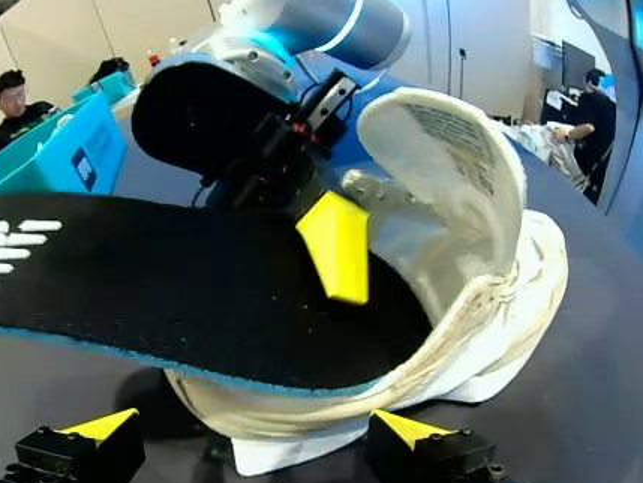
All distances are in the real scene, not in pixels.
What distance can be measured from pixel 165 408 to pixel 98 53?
8.057 feet

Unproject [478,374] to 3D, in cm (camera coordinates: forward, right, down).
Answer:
(15.7, 9.5, 7.0)

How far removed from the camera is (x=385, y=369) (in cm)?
11.2

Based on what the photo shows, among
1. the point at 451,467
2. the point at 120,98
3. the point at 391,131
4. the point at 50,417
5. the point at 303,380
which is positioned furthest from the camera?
the point at 120,98

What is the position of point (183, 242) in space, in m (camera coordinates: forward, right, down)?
(0.091, -0.042, -0.001)

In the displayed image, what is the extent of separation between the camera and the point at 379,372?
0.358 feet

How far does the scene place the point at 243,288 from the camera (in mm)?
94

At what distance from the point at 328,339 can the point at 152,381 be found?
6.47 inches

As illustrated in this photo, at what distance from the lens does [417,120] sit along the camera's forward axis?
0.12 meters

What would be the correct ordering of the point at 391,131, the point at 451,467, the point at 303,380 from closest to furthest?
the point at 451,467, the point at 303,380, the point at 391,131

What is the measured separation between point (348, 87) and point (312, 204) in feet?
0.25

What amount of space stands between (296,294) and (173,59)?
14.6 centimetres

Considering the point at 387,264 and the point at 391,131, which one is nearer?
the point at 391,131

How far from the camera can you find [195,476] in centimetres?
14.0

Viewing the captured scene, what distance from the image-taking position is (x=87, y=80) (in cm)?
163.1

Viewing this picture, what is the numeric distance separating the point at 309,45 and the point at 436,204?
0.704 feet

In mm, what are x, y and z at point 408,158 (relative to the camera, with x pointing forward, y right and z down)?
(139, 41, -39)

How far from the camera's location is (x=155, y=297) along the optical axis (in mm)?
73

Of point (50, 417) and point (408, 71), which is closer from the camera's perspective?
point (50, 417)

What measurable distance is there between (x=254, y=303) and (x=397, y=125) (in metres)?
0.09

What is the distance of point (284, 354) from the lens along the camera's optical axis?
87 mm

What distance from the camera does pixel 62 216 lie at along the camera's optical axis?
7.1 centimetres

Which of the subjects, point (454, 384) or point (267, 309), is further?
point (454, 384)
